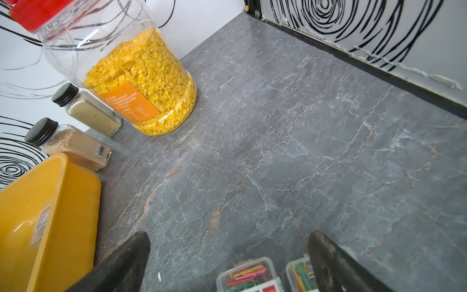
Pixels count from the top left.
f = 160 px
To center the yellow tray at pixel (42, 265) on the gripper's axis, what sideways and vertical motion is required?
Left by 18.8 centimetres, down by 8.6 centimetres.
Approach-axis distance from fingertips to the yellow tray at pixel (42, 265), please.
3.3 centimetres.
